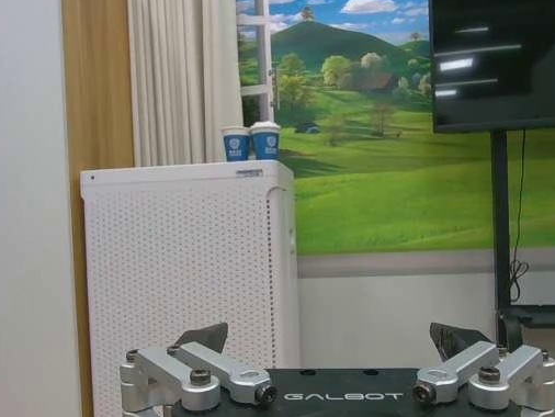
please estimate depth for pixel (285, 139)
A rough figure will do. about 63 inches
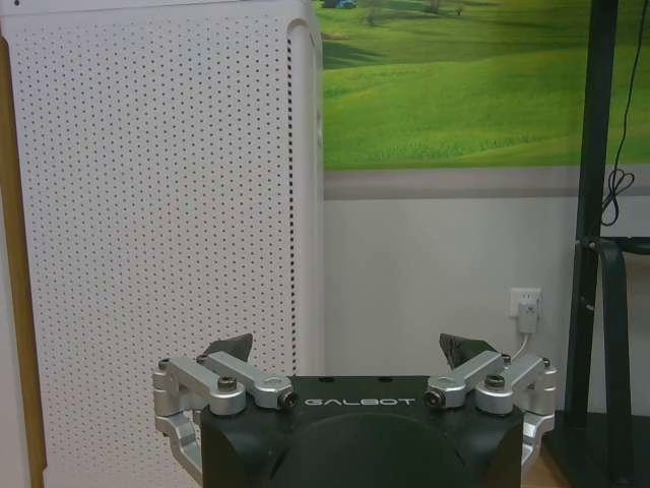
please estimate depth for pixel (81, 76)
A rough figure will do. about 28 inches
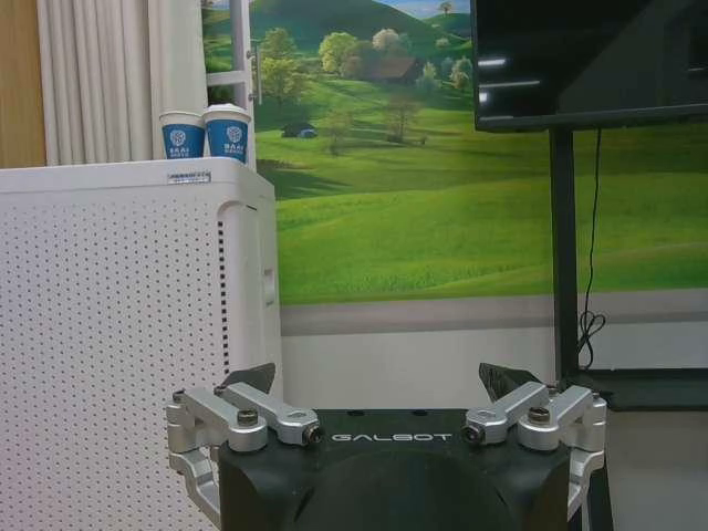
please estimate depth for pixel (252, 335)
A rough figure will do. about 30 inches
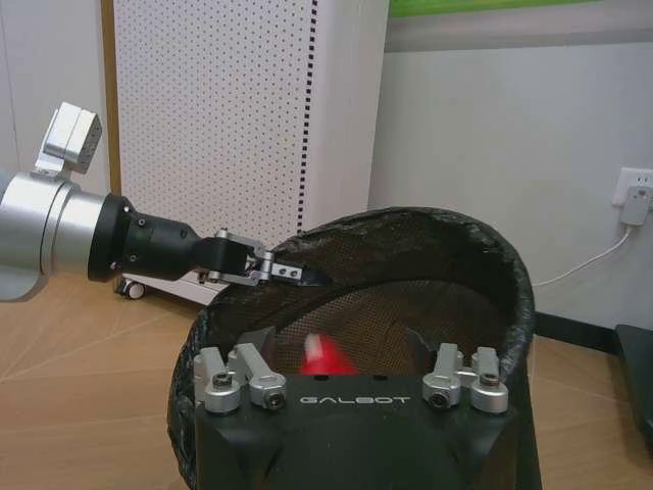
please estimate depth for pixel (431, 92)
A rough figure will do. about 41 inches
